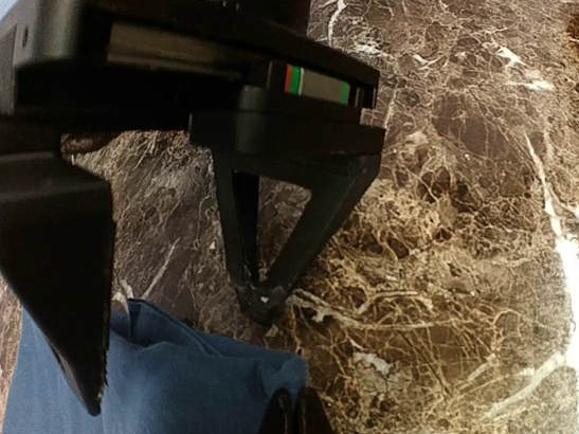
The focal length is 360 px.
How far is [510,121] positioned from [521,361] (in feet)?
0.37

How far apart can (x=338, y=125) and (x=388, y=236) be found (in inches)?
3.12

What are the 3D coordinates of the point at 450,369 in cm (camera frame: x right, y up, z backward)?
(6.1, -5.8, -12.0)

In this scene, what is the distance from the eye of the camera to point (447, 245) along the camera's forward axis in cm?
14.2

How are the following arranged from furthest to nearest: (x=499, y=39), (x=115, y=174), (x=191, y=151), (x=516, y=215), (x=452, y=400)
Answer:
(x=115, y=174), (x=191, y=151), (x=499, y=39), (x=516, y=215), (x=452, y=400)

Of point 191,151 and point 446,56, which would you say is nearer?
point 446,56

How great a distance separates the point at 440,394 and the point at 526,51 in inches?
7.42

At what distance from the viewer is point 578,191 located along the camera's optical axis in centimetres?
12.5

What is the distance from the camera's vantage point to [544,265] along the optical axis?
0.12 m

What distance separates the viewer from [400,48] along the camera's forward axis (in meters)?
0.20

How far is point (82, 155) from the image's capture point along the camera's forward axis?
12.14 inches

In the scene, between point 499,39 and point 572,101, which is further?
point 499,39

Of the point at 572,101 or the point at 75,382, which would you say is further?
the point at 572,101

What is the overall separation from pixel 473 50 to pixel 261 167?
15.3 centimetres

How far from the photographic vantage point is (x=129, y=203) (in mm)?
238

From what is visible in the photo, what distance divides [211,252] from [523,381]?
15.9 centimetres

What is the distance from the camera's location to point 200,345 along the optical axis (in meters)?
0.14

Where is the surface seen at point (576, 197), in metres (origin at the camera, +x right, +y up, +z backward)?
(0.125, 0.008, -0.124)

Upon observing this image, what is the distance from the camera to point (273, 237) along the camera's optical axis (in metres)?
0.18

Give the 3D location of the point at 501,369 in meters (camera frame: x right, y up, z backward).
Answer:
(0.079, -0.057, -0.111)

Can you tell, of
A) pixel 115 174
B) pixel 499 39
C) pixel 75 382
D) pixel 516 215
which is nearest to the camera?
pixel 75 382

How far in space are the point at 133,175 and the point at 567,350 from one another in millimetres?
278

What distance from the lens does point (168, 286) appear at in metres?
0.19
